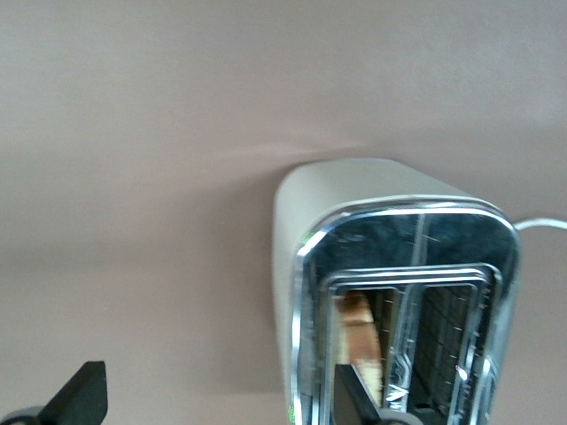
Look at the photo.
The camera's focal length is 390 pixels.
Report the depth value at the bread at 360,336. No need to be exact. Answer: 262 mm
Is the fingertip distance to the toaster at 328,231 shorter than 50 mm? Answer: nope
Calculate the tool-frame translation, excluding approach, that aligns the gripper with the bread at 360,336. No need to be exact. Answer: right: 87 mm and down: 23 mm
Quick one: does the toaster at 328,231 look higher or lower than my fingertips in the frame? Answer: higher
